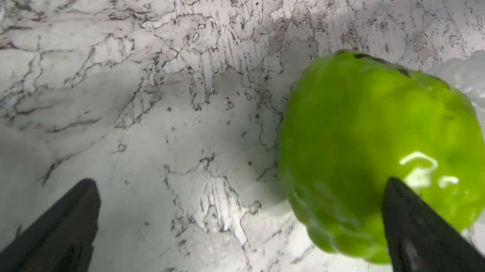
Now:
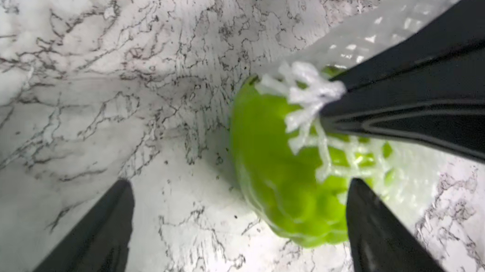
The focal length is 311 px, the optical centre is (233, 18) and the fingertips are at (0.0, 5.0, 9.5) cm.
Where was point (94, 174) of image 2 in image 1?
[86, 124]
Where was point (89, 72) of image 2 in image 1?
[72, 13]
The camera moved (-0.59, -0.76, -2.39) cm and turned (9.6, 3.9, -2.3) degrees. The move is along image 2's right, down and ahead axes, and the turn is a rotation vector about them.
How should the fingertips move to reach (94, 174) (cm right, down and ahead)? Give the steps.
Match in image 1: (86, 124)
Lens distortion: small
Without the rotation = (86, 124) rotated by (-9.6, -3.9, 2.3) degrees = (41, 184)
Parallax in x = 41 − 94 = -53 px
Pixels from centre = 41 − 233 = -192 px
Depth = (focal length × move right − pixels from centre × move ahead) ÷ parallax = (311 × (-0.59) − (-192) × (-2.39)) ÷ (-53) = (-183.49 − 458.88) ÷ (-53) = -642.37 ÷ (-53) = 12.1 cm
Right of the camera ≈ -5.4 cm
Down from the camera ≈ 5.7 cm
From the fingertips = (right, down, depth) − fingertips = (-5.4, 5.7, 12.1) − (0.0, 5.0, 9.5) = (-5.4, 0.7, 2.6) cm
Between the fingers? no
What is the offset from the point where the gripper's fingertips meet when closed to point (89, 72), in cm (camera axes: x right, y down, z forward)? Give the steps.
Match in image 1: (72, 13)
Lens distortion: small
Without the rotation = (72, 13) rotated by (-9.6, -3.9, 2.3) degrees = (42, 59)
Parallax in x = 42 − 89 = -47 px
Pixels from centre = 42 − 233 = -191 px
Depth = (focal length × move right − pixels from centre × move ahead) ÷ parallax = (311 × (-0.59) − (-191) × (-2.39)) ÷ (-47) = (-183.49 − 456.49) ÷ (-47) = -639.98 ÷ (-47) = 13.6 cm
Right of the camera ≈ -6.3 cm
Down from the camera ≈ 2.2 cm
From the fingertips = (right, down, depth) − fingertips = (-6.3, 2.2, 13.6) − (0.0, 5.0, 9.5) = (-6.3, -2.8, 4.1) cm
Between the fingers? no
